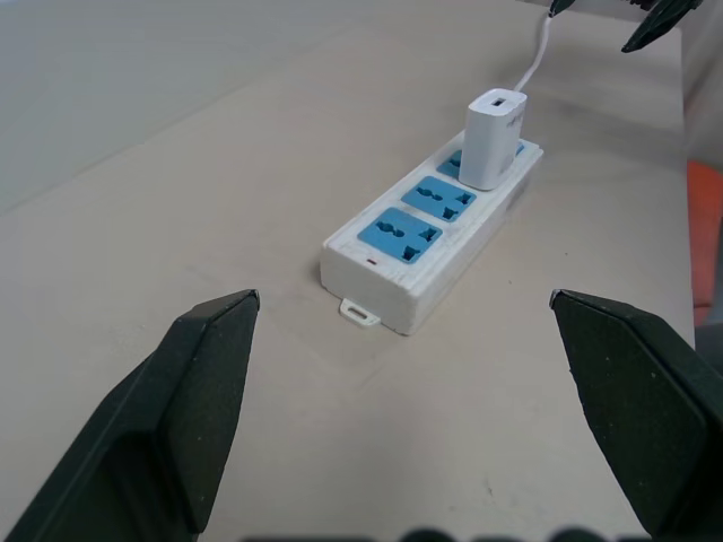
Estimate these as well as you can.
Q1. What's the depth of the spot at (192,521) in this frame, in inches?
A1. around 2.7 inches

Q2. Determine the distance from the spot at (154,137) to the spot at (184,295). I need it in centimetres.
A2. around 17.5 centimetres

